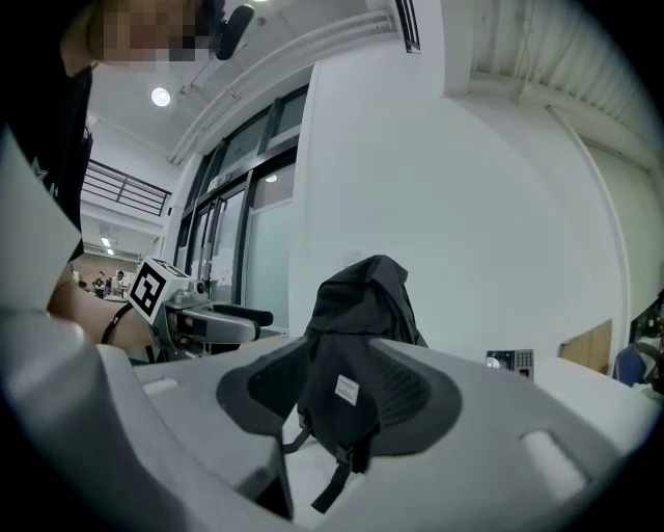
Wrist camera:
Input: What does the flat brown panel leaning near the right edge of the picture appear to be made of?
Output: It appears to be made of cardboard.
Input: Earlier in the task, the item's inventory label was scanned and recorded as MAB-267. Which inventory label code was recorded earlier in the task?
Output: MAB-267.
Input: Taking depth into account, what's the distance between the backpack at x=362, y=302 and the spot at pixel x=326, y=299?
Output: 0.083 metres
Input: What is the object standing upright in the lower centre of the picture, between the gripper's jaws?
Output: A black backpack.
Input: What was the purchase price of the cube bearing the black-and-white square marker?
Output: The photo cannot show this.
